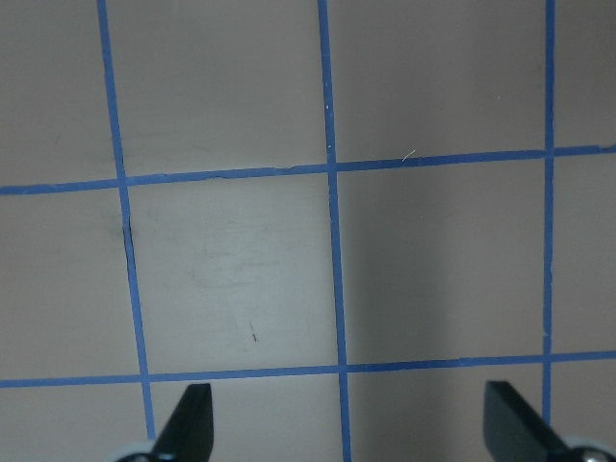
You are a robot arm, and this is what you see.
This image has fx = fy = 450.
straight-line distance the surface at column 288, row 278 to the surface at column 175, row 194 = 16.2 centimeters
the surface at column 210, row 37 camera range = 48.7 centimeters
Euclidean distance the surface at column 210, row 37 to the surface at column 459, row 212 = 33.8 centimeters
